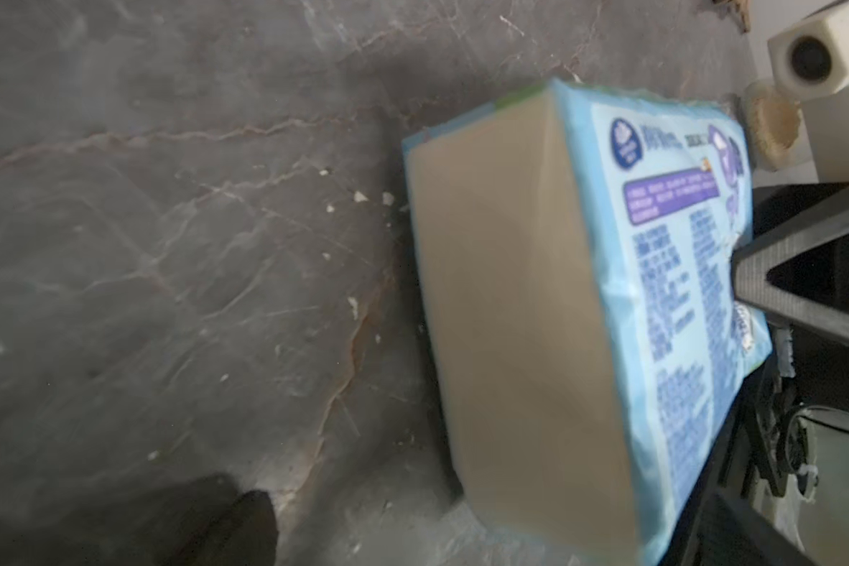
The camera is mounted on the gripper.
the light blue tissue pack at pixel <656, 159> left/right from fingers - Right 1.6 in
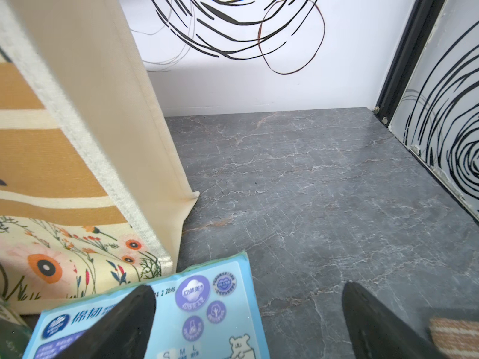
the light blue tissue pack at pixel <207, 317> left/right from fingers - Left 1.0 in
